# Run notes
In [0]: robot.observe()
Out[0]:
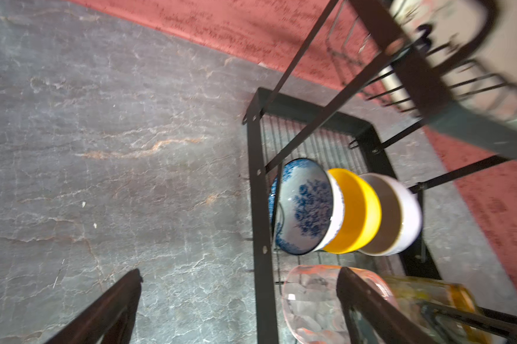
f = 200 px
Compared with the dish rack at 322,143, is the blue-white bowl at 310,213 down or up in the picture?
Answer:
Down
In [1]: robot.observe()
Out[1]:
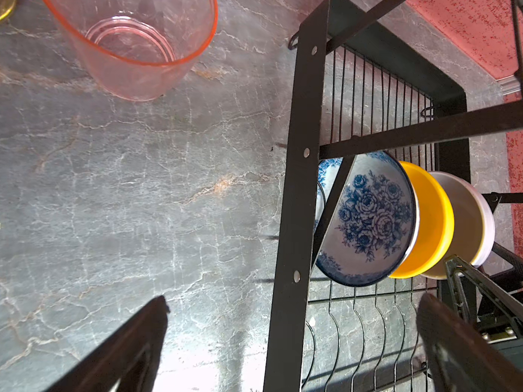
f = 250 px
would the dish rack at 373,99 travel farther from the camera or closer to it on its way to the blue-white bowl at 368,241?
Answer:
Closer
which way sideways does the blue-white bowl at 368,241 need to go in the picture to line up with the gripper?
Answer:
Left
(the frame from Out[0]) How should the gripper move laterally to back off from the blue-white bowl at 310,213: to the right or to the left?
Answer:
Left
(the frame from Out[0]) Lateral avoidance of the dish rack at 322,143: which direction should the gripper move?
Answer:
Left
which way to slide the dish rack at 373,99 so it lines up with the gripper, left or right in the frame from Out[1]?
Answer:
Left
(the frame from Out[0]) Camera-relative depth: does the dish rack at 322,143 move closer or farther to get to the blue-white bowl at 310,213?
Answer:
Closer
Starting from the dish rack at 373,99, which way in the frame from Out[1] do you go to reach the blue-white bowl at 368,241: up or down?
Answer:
Down
